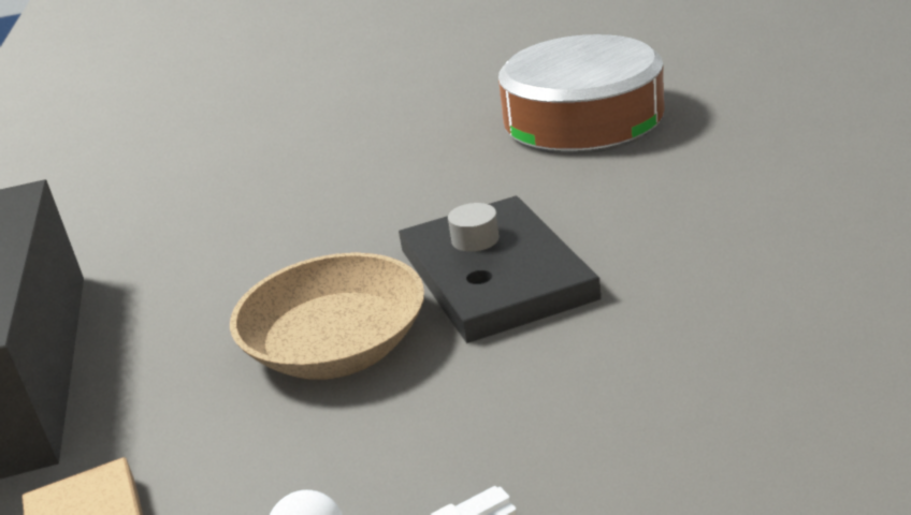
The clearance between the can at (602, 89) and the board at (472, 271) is 6.0 centimetres.
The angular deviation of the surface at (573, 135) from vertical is 0 degrees.
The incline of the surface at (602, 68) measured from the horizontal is 0 degrees.
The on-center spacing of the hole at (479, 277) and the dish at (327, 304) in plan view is 6.1 centimetres.
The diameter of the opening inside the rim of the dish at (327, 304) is 7.1 centimetres.
